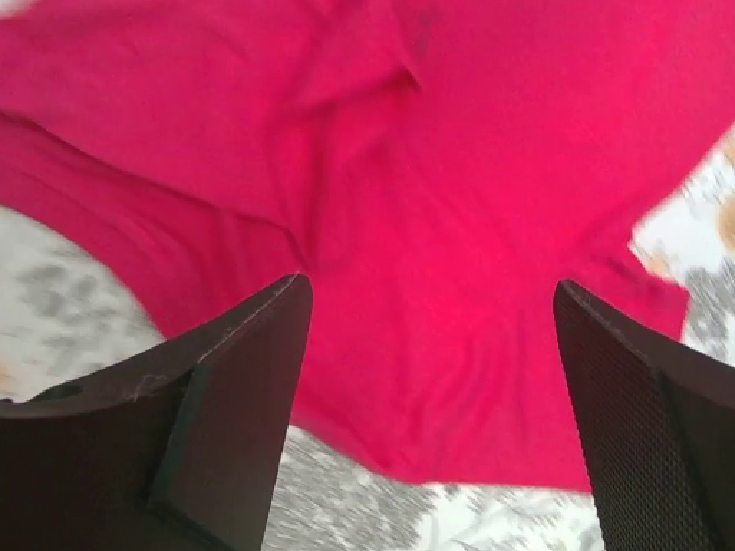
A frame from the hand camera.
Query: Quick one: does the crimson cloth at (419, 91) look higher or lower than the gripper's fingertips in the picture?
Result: higher
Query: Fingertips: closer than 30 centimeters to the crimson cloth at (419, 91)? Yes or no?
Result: yes
